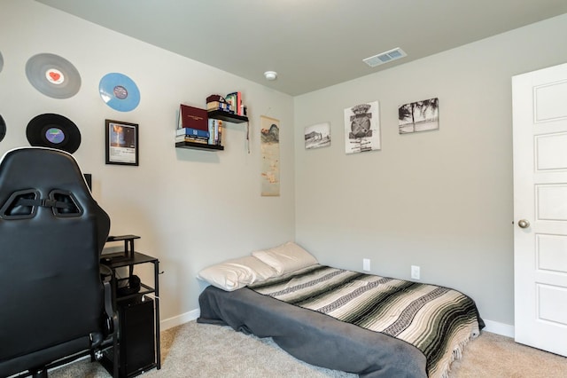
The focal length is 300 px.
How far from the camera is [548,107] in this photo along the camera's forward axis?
2.06m

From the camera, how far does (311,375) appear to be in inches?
73.3

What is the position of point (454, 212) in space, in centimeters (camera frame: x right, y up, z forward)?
(148, -20, 260)

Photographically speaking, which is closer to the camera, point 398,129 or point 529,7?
point 529,7

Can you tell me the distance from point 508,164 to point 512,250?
0.67m

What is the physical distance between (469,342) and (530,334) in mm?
391

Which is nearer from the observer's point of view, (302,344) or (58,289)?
(58,289)

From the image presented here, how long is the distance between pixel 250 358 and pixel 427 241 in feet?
6.01

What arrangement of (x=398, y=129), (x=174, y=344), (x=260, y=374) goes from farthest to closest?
(x=398, y=129) > (x=174, y=344) > (x=260, y=374)

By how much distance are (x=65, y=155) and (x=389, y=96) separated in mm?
2711

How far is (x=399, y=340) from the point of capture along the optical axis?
1670 mm

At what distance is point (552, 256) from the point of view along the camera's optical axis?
2055 mm

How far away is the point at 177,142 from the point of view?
8.52 ft

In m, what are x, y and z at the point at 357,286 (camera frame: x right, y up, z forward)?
(0.64, -0.84, 2.60)

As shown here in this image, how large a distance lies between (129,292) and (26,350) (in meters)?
0.79

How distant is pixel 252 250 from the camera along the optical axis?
10.7 ft

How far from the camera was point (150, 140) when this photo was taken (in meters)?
2.47

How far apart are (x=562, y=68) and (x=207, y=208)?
291 cm

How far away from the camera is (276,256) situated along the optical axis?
3.16m

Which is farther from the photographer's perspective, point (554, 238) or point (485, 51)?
point (485, 51)

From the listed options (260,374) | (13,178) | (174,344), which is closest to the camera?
(13,178)

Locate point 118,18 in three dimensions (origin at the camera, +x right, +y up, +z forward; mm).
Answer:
(-1163, 1201, 2105)

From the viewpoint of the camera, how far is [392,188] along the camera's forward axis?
2.96 meters
